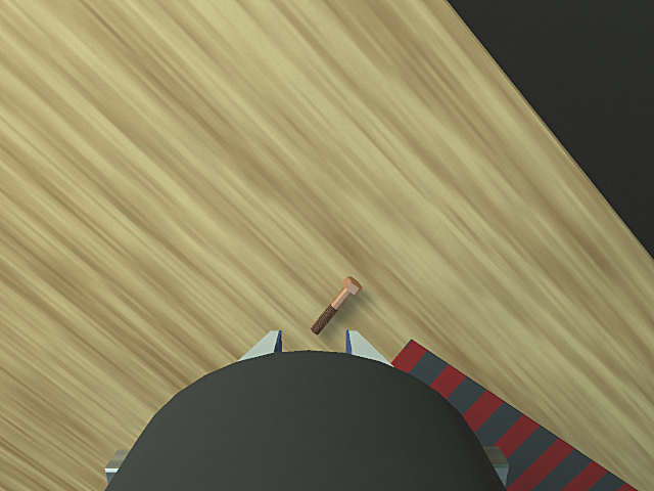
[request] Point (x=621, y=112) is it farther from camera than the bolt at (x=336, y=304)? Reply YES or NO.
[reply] YES
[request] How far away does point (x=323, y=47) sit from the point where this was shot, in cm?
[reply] Estimated at 16 cm.
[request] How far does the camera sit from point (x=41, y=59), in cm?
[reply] The depth is 17 cm.
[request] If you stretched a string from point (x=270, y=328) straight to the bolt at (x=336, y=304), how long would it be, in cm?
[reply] It comes to 4 cm.
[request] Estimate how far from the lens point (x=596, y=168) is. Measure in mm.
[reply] Somewhere near 852 mm.
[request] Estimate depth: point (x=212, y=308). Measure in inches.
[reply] 8 in from the camera.
